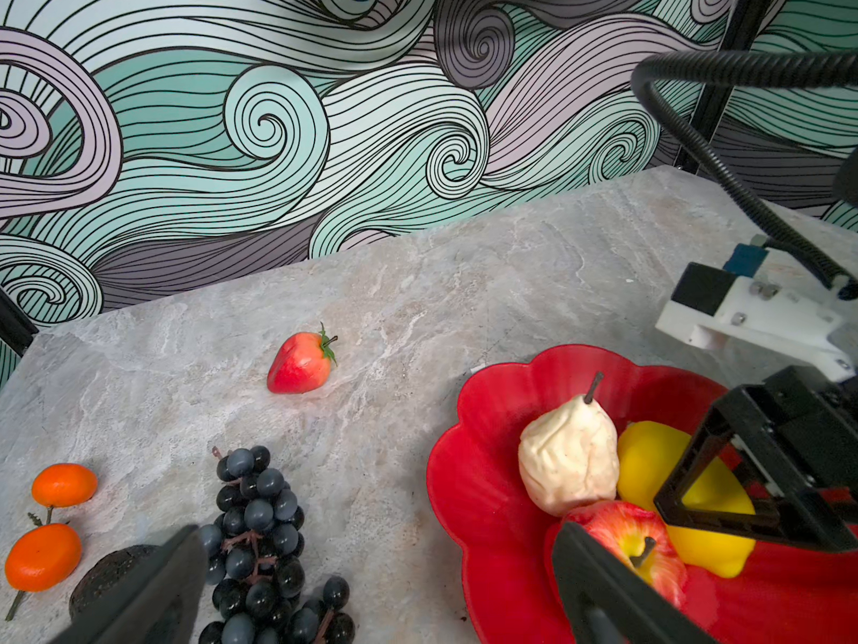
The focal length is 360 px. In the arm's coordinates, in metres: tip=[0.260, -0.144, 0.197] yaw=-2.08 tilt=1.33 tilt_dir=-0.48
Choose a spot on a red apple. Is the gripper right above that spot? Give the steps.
Red apple: at (627, 528)
Where the gripper would land: below the image
Gap right in the image ~ 0.128 m
Gap up in the image ~ 0.045 m
Image right, in the arm's axes = (cos(yaw), sin(yaw)) = (cos(-2.08), sin(-2.08)) = (-0.487, -0.873)
Image up, in the arm's axes = (-sin(yaw), cos(yaw)) = (0.873, -0.487)
Move = gap right * image right + gap up * image up = 0.128 * (-0.487, -0.873) + 0.045 * (0.873, -0.487) = (-0.023, -0.134) m
New position = tip + move = (0.260, -0.144) + (-0.023, -0.134) = (0.237, -0.278) m
Distance to move = sqrt((-0.023)**2 + (-0.134)**2) = 0.136 m
Lined up (within 0.02 m)? 0.136 >= 0.02, so no
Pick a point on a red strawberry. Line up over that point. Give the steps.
Red strawberry: at (302, 365)
Where the gripper would land: below the image
Gap right in the image ~ -0.094 m
Gap up in the image ~ 0.213 m
Image right, in the arm's axes = (cos(yaw), sin(yaw)) = (cos(-2.08), sin(-2.08)) = (-0.487, -0.873)
Image up, in the arm's axes = (-sin(yaw), cos(yaw)) = (0.873, -0.487)
Move = gap right * image right + gap up * image up = -0.094 * (-0.487, -0.873) + 0.213 * (0.873, -0.487) = (0.232, -0.022) m
New position = tip + move = (0.260, -0.144) + (0.232, -0.022) = (0.492, -0.166) m
Distance to move = sqrt(0.232**2 + (-0.022)**2) = 0.233 m
Already lined up (within 0.02 m)? 0.233 >= 0.02, so no
